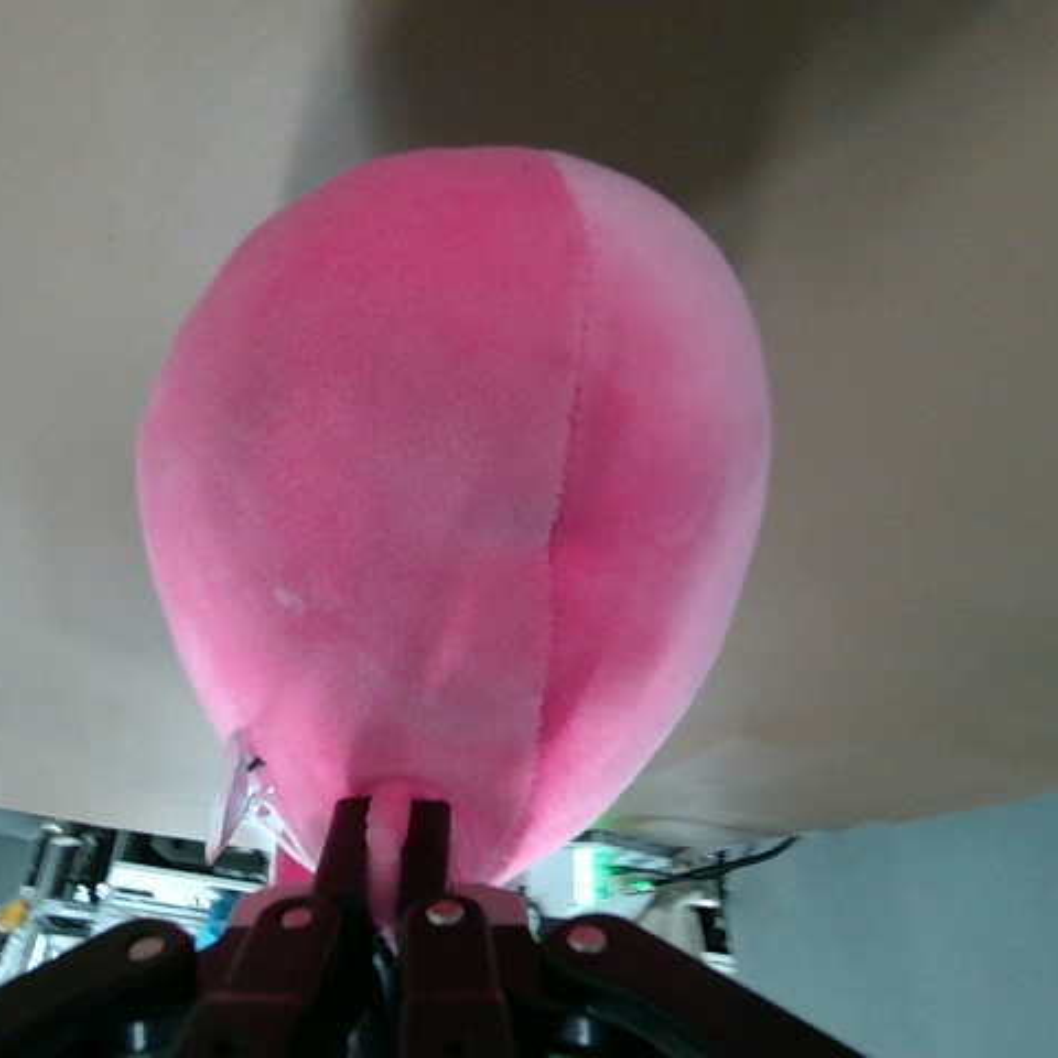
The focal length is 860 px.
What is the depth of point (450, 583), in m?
0.209
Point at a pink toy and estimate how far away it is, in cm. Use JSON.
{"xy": [463, 510], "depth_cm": 21.2}
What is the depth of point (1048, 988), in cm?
82.0
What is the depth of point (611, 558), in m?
0.206
